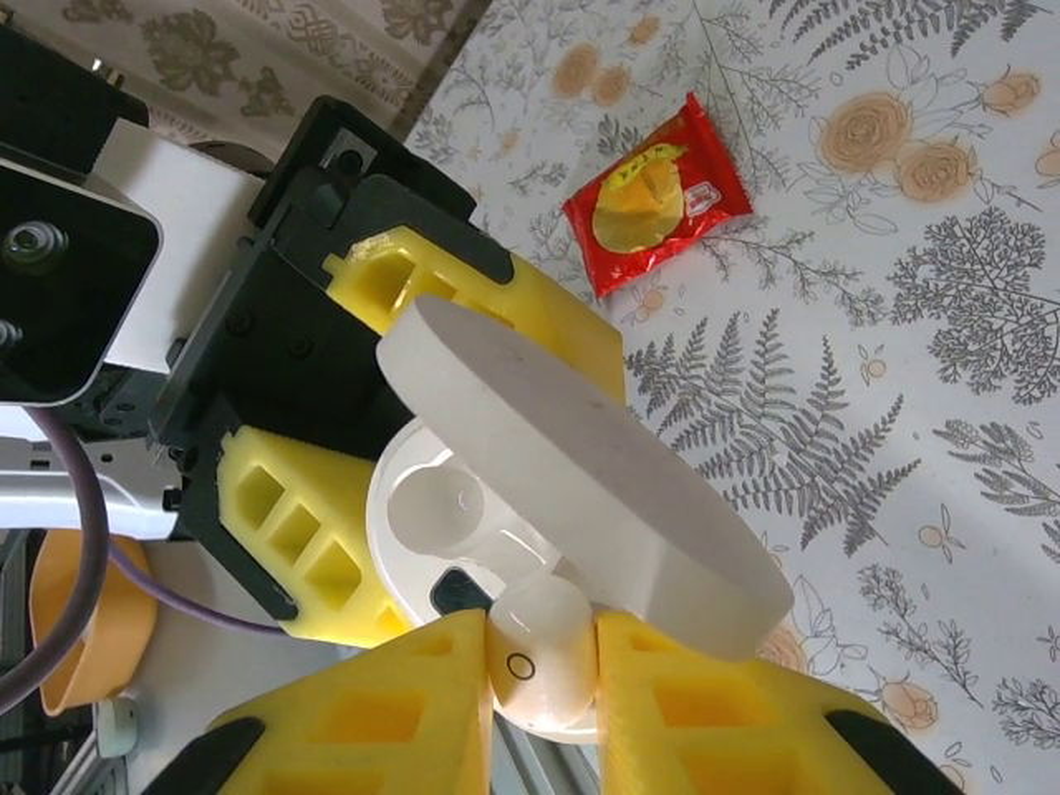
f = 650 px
the red snack packet major axis length = 97 millimeters
